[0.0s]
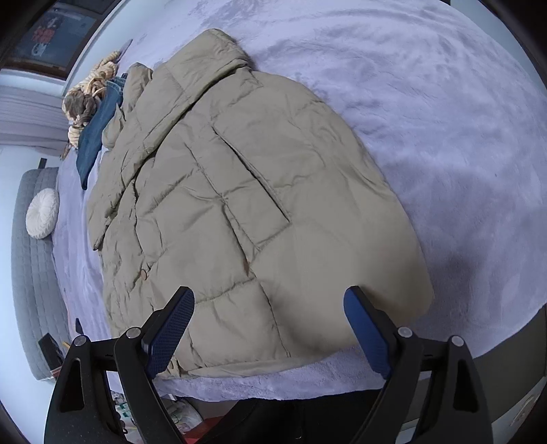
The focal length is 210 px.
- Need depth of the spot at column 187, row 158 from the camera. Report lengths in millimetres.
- 213 millimetres
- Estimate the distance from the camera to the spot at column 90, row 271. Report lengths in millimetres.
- 460 millimetres
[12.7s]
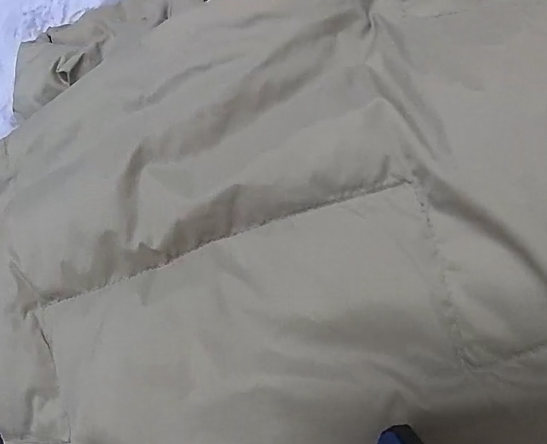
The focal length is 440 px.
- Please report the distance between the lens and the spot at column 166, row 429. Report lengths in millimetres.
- 127 millimetres
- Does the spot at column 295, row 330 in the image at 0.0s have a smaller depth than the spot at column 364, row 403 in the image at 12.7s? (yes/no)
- no
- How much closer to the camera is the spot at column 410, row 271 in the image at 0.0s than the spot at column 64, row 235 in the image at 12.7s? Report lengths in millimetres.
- 44 millimetres
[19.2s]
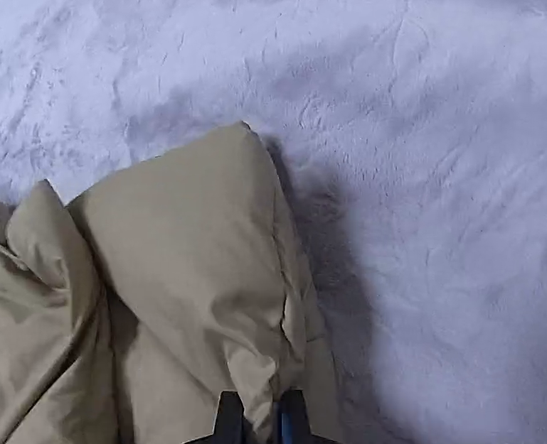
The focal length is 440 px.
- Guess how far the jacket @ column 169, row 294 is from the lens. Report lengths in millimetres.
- 134 millimetres
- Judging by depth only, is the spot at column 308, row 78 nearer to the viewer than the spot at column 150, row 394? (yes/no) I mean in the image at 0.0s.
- no
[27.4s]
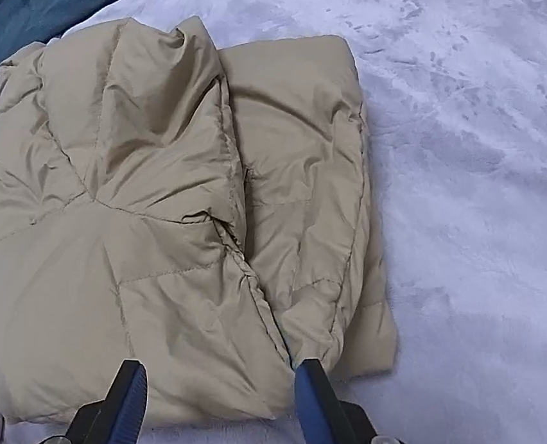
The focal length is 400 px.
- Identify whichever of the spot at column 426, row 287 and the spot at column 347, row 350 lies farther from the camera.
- the spot at column 426, row 287
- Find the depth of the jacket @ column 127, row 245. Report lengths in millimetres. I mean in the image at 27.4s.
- 195 millimetres
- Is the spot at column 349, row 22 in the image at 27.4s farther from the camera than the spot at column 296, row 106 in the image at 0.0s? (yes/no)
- yes
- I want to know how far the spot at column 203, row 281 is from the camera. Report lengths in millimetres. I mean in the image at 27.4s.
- 188 millimetres
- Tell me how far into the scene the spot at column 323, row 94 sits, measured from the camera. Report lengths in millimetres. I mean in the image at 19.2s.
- 185 millimetres
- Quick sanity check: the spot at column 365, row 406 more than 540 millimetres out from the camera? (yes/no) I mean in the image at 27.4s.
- no
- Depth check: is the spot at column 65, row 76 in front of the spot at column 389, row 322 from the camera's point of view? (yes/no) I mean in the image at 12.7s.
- no
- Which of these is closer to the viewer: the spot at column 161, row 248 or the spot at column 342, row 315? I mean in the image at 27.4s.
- the spot at column 342, row 315
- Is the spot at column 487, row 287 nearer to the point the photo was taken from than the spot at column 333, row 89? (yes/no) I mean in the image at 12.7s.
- yes
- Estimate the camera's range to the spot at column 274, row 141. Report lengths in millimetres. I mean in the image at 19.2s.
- 193 millimetres
